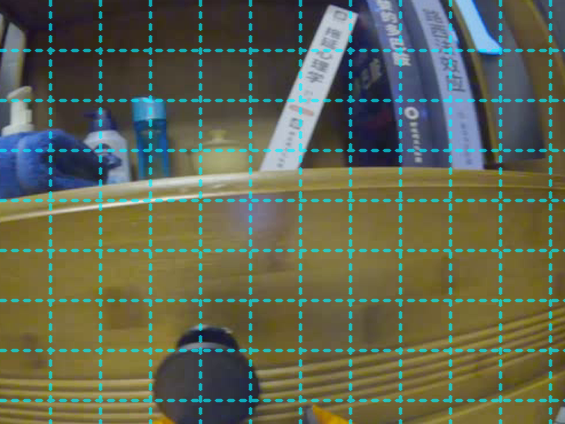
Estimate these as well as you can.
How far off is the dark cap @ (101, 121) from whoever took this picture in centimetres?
~42.8 centimetres

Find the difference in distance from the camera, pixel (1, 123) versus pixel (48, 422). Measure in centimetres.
~25.4 centimetres

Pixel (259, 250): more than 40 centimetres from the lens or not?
Nope

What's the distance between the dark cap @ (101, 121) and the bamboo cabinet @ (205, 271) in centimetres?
~37.9 centimetres

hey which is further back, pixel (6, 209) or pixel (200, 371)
Pixel (6, 209)

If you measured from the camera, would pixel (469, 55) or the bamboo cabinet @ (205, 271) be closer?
The bamboo cabinet @ (205, 271)

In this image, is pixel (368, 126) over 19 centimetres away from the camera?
Yep

